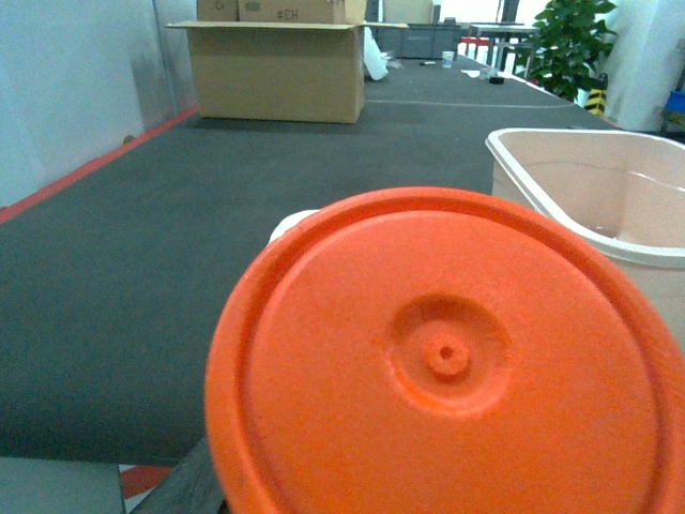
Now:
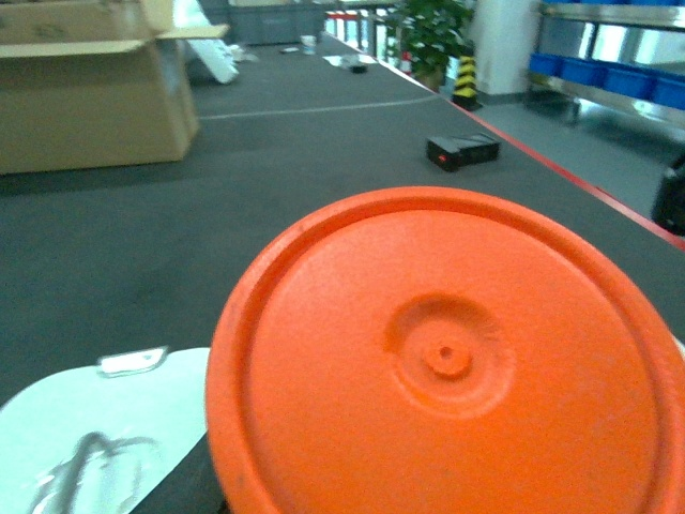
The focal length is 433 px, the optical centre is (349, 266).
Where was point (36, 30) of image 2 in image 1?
[278, 13]
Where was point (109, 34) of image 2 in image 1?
[327, 20]
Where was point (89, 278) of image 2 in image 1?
[306, 178]
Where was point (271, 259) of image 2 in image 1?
moved
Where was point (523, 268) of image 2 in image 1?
moved
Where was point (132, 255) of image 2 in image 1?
[333, 170]
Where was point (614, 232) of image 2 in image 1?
out of view
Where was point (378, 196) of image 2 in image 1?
moved
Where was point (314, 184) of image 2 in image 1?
[465, 149]
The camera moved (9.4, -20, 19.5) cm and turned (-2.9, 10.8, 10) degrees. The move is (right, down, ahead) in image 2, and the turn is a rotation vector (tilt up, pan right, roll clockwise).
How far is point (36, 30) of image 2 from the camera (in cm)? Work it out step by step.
Match in image 1: (278, 13)
Lens distortion: small
Without the rotation = (278, 13) rotated by (2.9, -10.8, -10) degrees = (137, -9)
Disparity in x = 137 − 36 = 101 px
Pixels from centre = 137 − 349 = -212 px
Depth = (focal length × move right − pixels from centre × move ahead) ÷ disparity = (433 × 9.4 − (-212) × 19.5) ÷ 101 = (4070.2 − (-4134)) ÷ 101 = 8204.2 ÷ 101 = 81.2 cm
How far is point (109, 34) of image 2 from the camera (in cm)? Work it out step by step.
Match in image 1: (327, 20)
Lens distortion: small
Without the rotation = (327, 20) rotated by (2.9, -10.8, -10) degrees = (194, -4)
Disparity in x = 194 − 109 = 85 px
Pixels from centre = 194 − 349 = -155 px
Depth = (focal length × move right − pixels from centre × move ahead) ÷ disparity = (433 × 9.4 − (-155) × 19.5) ÷ 85 = (4070.2 − (-3022.5)) ÷ 85 = 7092.7 ÷ 85 = 83.4 cm
